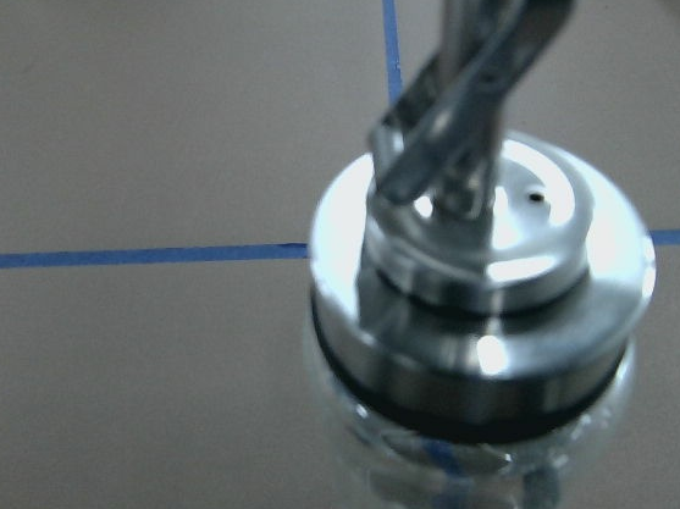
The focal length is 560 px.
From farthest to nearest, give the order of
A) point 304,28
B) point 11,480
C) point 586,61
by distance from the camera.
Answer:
point 304,28 → point 586,61 → point 11,480

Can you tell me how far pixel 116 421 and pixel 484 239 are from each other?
0.19m

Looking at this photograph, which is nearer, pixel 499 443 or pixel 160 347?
pixel 499 443

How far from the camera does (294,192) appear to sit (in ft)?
1.09

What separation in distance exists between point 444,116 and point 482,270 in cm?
3.3

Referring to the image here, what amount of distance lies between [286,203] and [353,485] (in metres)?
0.16

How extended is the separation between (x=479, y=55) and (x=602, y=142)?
28.0cm

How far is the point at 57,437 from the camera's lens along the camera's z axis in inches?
9.62

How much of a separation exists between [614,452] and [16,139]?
1.295 feet

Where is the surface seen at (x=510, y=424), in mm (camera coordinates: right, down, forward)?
(38, 38, 125)

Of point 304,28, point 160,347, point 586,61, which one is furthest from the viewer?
point 304,28

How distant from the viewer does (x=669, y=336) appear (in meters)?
0.26

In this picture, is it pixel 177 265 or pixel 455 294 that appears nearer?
pixel 455 294

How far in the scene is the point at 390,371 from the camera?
12.5 centimetres

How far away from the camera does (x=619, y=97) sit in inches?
14.70

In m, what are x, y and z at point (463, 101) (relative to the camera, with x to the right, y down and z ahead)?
(0.024, -0.030, 0.109)

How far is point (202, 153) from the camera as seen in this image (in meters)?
0.36

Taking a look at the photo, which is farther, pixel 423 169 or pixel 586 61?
pixel 586 61

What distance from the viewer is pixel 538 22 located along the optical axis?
95 mm

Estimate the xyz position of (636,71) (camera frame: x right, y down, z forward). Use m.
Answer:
(0.207, -0.128, 0.391)

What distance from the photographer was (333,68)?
0.41m

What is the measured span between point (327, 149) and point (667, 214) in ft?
0.65

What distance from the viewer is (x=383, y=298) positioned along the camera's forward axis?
131 millimetres
